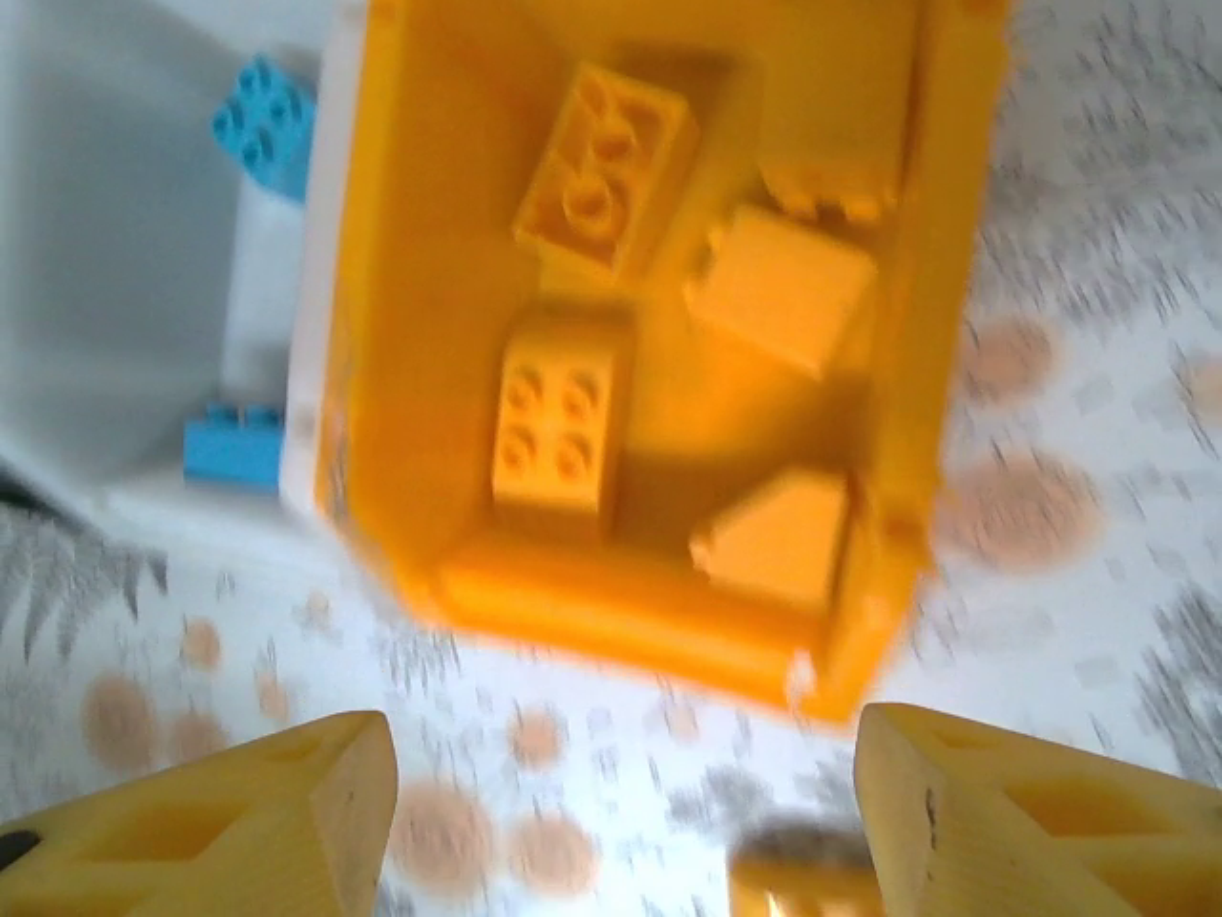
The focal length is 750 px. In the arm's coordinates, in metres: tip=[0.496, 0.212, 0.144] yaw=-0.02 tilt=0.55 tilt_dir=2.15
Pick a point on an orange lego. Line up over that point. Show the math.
Orange lego: pixel (774, 545)
Spot straight below the gripper: (740, 613)
Error right in the picture ≈ 0.008 m
Error up in the picture ≈ 0.015 m
Picture right, in the arm's axes = (cos(yaw), sin(yaw)) = (cos(-0.02), sin(-0.02)) = (1.000, -0.020)
Picture up, in the arm's axes = (-sin(yaw), cos(yaw)) = (0.020, 1.000)
Move = error right × picture right + error up × picture up = 0.008 × (1.000, -0.020) + 0.015 × (0.020, 1.000) = (0.008, 0.015) m
Goal = tip + move = (0.496, 0.212) + (0.008, 0.015) = (0.504, 0.227) m
Distance to move = √(0.008² + 0.015²) = 0.017 m
Lined up before the move (within 0.02 m)? 0.017 < 0.02, so yes
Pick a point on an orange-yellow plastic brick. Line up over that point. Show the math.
Orange-yellow plastic brick: pixel (621, 148)
Spot straight below the gripper: (740, 613)
Error right in the picture ≈ -0.030 m
Error up in the picture ≈ 0.117 m
Picture right, in the arm's axes = (cos(yaw), sin(yaw)) = (cos(-0.02), sin(-0.02)) = (1.000, -0.020)
Picture up, in the arm's axes = (-sin(yaw), cos(yaw)) = (0.020, 1.000)
Move = error right × picture right + error up × picture up = -0.030 × (1.000, -0.020) + 0.117 × (0.020, 1.000) = (-0.028, 0.118) m
Goal = tip + move = (0.496, 0.212) + (-0.028, 0.118) = (0.468, 0.330) m
Distance to move = √((-0.028)² + 0.118²) = 0.121 m
Lined up before the move (within 0.02 m)? 0.121 ≥ 0.02, so no
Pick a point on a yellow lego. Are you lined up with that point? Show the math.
Yellow lego: pixel (562, 411)
Spot straight below the gripper: (740, 613)
Error right in the picture ≈ -0.048 m
Error up in the picture ≈ 0.049 m
Picture right, in the arm's axes = (cos(yaw), sin(yaw)) = (cos(-0.02), sin(-0.02)) = (1.000, -0.020)
Picture up, in the arm's axes = (-sin(yaw), cos(yaw)) = (0.020, 1.000)
Move = error right × picture right + error up × picture up = -0.048 × (1.000, -0.020) + 0.049 × (0.020, 1.000) = (-0.047, 0.050) m
Goal = tip + move = (0.496, 0.212) + (-0.047, 0.050) = (0.449, 0.262) m
Distance to move = √((-0.047)² + 0.050²) = 0.069 m
Lined up (within 0.02 m)? 0.069 ≥ 0.02, so no
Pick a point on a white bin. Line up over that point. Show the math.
White bin: pixel (149, 268)
Spot straight below the gripper: (740, 613)
Error right in the picture ≈ -0.185 m
Error up in the picture ≈ 0.100 m
Picture right, in the arm's axes = (cos(yaw), sin(yaw)) = (cos(-0.02), sin(-0.02)) = (1.000, -0.020)
Picture up, in the arm's axes = (-sin(yaw), cos(yaw)) = (0.020, 1.000)
Move = error right × picture right + error up × picture up = -0.185 × (1.000, -0.020) + 0.100 × (0.020, 1.000) = (-0.183, 0.104) m
Goal = tip + move = (0.496, 0.212) + (-0.183, 0.104) = (0.313, 0.316) m
Distance to move = √((-0.183)² + 0.104²) = 0.210 m
Lined up before the move (within 0.02 m)? 0.210 ≥ 0.02, so no
